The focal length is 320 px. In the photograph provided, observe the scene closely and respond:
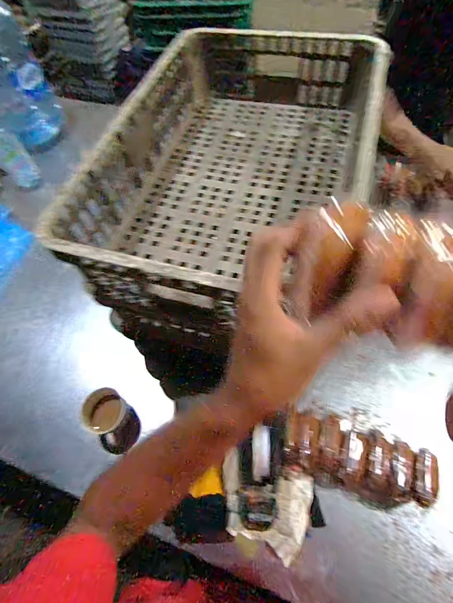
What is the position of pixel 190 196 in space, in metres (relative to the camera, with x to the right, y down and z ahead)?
(-0.071, -0.207, 0.619)

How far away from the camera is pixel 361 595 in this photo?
0.517m

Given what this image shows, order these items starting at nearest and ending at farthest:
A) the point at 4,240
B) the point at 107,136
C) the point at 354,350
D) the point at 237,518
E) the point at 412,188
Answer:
the point at 107,136, the point at 237,518, the point at 354,350, the point at 412,188, the point at 4,240

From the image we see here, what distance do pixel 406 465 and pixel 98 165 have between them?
2.303 ft

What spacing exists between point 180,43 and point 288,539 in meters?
0.970

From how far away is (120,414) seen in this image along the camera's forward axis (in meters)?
0.634

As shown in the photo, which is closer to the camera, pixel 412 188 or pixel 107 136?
pixel 107 136

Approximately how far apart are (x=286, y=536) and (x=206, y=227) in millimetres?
565

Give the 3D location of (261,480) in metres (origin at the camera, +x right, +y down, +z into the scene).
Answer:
(0.058, 0.297, 0.523)

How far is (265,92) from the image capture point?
2.394ft

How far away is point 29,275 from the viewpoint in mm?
923

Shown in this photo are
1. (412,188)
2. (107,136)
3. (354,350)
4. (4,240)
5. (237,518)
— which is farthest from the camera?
(4,240)

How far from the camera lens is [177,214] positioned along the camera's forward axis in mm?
597

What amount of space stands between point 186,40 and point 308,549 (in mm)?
1005

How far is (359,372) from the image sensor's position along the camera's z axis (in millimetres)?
663

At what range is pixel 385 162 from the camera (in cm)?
85.1

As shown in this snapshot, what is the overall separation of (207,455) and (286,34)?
0.850 metres

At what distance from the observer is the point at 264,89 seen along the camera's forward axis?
72.7cm

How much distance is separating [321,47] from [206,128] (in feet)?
0.913

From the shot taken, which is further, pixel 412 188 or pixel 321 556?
pixel 412 188

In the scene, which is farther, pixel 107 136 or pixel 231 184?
pixel 231 184

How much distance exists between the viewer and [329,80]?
26.37 inches

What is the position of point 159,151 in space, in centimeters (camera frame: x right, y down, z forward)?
(-13.9, -31.2, 65.6)
